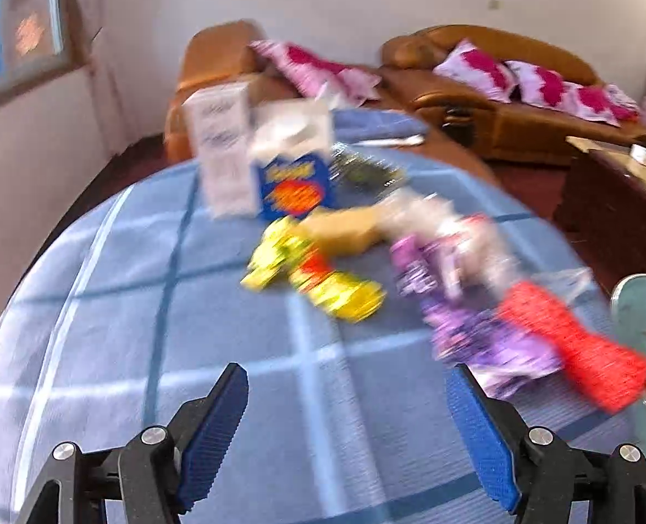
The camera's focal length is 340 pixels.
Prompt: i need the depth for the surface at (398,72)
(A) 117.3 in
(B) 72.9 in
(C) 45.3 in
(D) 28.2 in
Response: B

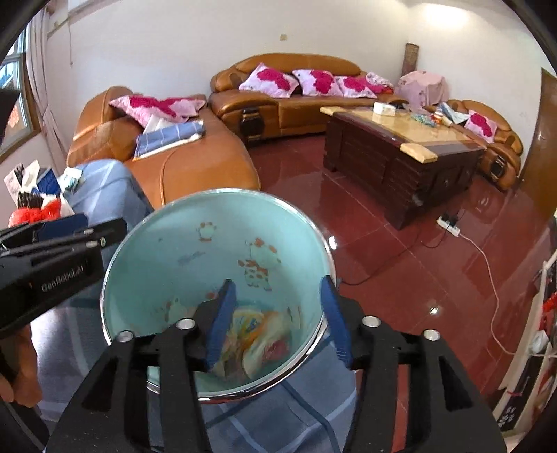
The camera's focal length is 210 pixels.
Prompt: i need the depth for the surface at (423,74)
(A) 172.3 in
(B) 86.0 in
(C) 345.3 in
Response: B

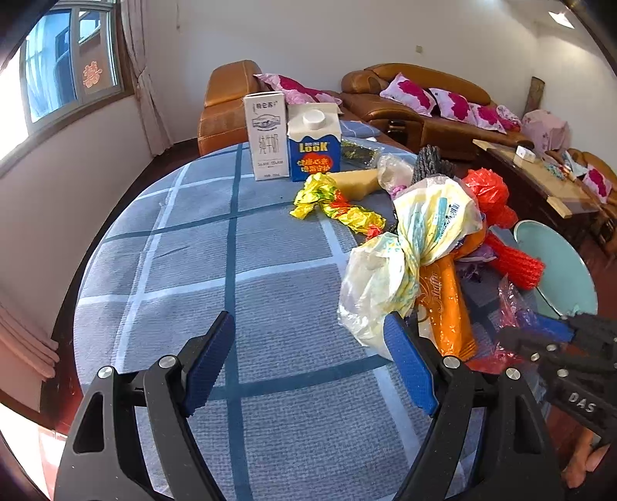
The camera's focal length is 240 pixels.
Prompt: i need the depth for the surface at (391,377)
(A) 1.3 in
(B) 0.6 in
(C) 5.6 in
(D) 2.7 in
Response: C

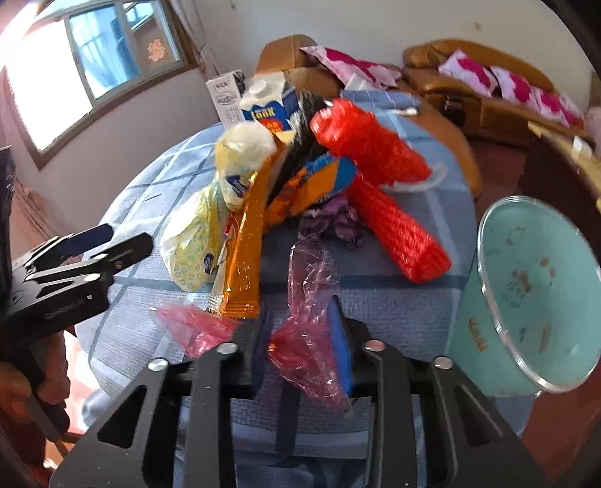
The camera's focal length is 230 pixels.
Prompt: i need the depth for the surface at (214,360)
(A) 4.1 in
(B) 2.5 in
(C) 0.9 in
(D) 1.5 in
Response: B

